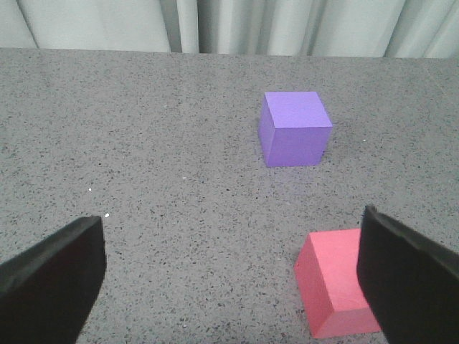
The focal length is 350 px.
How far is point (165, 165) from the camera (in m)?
0.388
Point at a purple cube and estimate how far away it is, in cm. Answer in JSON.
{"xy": [295, 125], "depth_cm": 35.8}
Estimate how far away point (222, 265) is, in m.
0.310
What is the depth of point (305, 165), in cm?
40.0
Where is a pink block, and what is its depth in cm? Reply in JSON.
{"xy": [337, 308], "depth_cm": 23.1}
